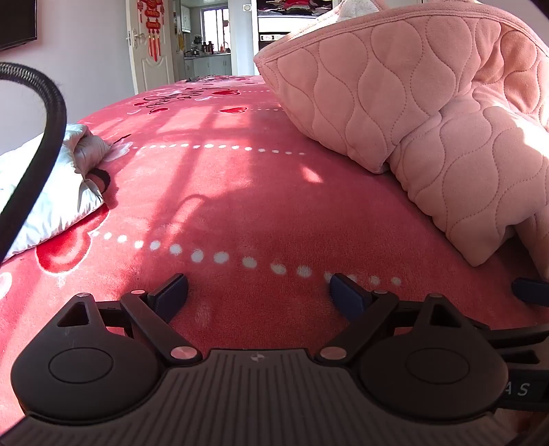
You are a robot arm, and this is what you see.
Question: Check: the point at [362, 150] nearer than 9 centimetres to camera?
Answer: No

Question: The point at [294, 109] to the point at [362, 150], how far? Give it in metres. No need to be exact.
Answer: Best guess: 0.08 metres.

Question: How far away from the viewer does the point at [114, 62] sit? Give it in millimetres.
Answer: Its depth is about 1693 millimetres.

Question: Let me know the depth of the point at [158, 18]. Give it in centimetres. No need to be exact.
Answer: Roughly 191 centimetres from the viewpoint.

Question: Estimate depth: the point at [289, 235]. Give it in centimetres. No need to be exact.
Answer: 17 centimetres from the camera.

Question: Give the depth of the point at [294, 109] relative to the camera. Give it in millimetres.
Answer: Somewhere near 250 millimetres.

